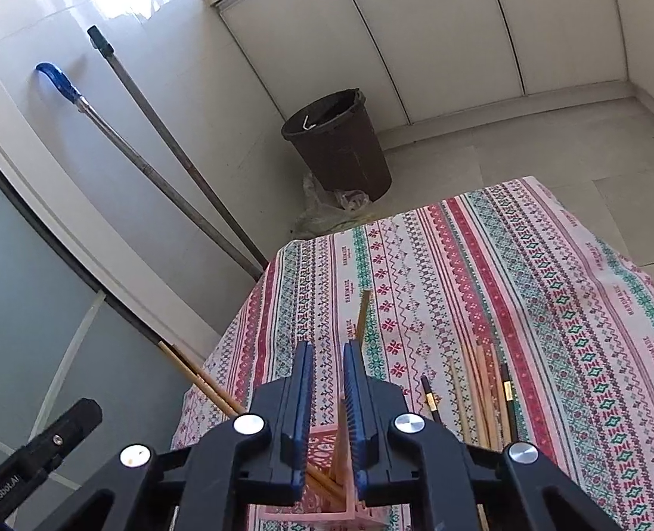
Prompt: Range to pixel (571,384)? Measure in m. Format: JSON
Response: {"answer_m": 0.272}

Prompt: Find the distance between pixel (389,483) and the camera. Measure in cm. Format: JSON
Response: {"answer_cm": 6.4}

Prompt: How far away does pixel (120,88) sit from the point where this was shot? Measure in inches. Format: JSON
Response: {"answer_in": 23.8}

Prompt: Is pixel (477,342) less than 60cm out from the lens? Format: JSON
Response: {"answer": true}

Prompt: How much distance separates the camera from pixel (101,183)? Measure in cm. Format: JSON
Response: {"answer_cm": 54.5}

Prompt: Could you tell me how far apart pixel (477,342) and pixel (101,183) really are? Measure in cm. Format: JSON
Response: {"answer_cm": 62.6}

